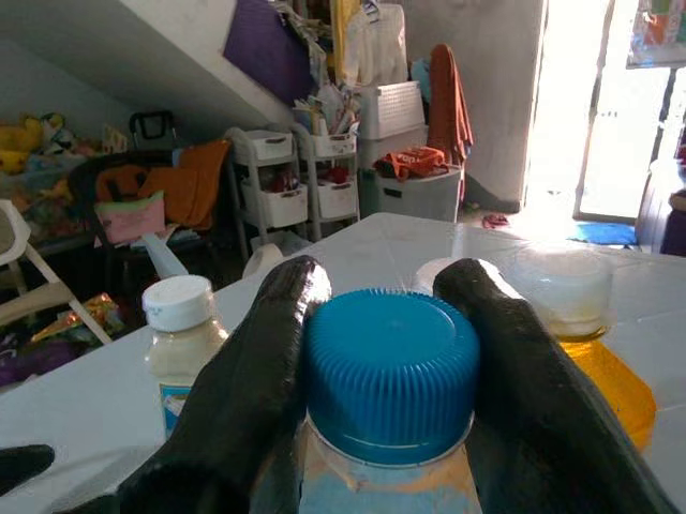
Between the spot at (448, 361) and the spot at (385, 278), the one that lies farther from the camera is the spot at (385, 278).
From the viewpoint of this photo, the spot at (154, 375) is 251 millimeters away.
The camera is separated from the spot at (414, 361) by 65 millimeters.
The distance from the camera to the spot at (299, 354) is 67 millimeters.
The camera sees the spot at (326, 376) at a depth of 66 millimeters.
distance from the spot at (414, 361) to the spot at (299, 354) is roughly 18 millimeters
